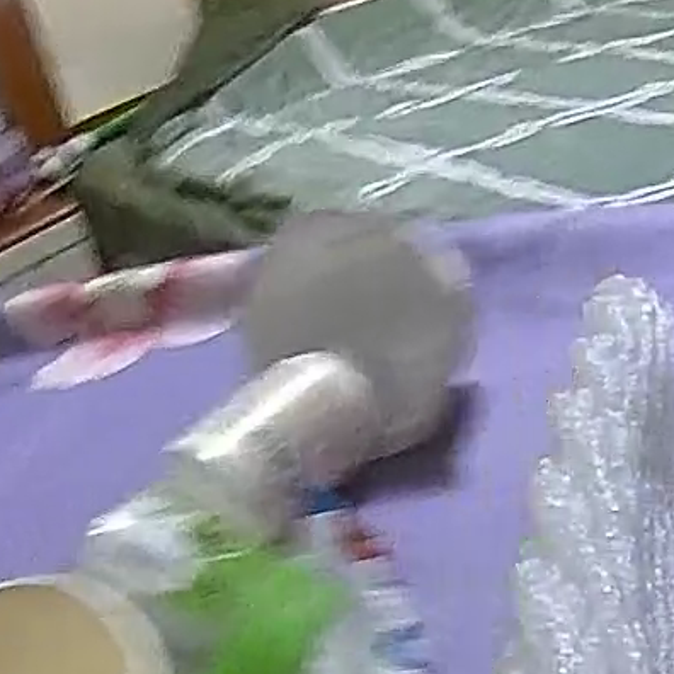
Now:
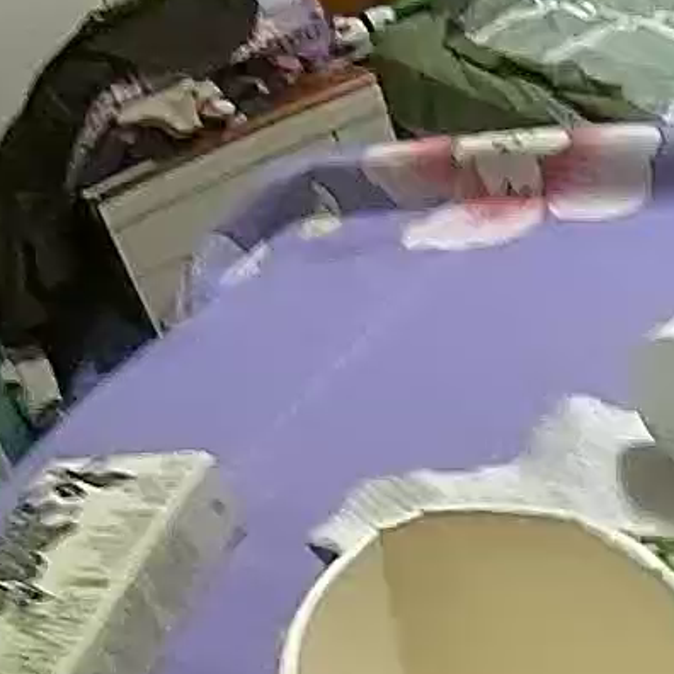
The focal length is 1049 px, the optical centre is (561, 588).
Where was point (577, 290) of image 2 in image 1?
[166, 410]
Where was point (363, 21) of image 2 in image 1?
[64, 150]
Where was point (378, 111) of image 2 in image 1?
[79, 240]
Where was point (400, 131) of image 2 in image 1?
[101, 259]
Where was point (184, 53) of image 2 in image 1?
out of view
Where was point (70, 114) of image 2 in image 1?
out of view
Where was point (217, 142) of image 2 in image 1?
out of view
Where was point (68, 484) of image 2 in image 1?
out of view
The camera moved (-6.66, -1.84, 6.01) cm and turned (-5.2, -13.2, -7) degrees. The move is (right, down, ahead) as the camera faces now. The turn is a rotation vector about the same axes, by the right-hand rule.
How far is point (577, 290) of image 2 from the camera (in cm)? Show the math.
Match in image 1: (166, 410)
Lens distortion: too large to triangulate
Depth ≈ 40.1 cm
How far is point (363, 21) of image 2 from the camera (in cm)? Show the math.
Match in image 1: (64, 150)
Lens distortion: too large to triangulate
Depth ≈ 193.3 cm
